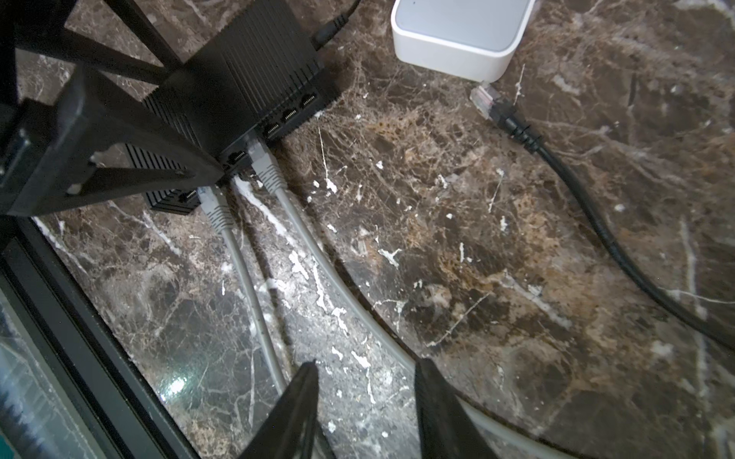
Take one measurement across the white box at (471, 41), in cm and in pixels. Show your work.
Physical size: about 6.6 cm
Edges: (393, 41), (520, 41)
Apparent size = 520 - 393 = 127 px
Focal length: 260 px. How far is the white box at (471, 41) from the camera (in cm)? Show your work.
Distance = focal length * physical size / apparent size = 260 * 6.6 / 127 = 13.5 cm
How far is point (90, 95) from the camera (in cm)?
8.8
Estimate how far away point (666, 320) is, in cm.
12.8
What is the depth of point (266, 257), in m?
0.174
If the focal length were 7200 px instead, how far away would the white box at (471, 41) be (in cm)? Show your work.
Distance = focal length * physical size / apparent size = 7200 * 6.6 / 127 = 374.2 cm
